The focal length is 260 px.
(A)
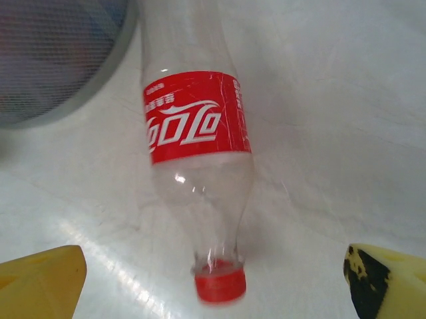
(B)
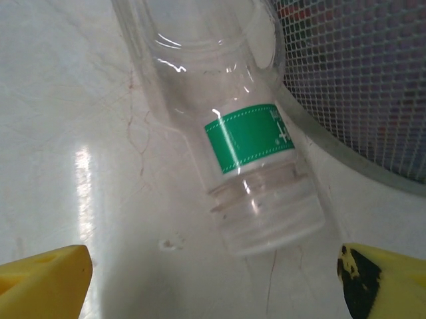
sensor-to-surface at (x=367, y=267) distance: 7.7 centimeters
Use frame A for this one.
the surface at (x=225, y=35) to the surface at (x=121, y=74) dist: 8.9 centimeters
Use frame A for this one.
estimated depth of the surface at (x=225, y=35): 20.2 centimeters
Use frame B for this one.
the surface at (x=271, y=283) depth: 12.0 centimeters
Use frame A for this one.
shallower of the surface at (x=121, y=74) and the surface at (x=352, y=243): The surface at (x=352, y=243)
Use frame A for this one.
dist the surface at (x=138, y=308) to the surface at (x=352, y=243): 16.0 centimeters
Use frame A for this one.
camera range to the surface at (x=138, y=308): 19.3 centimeters
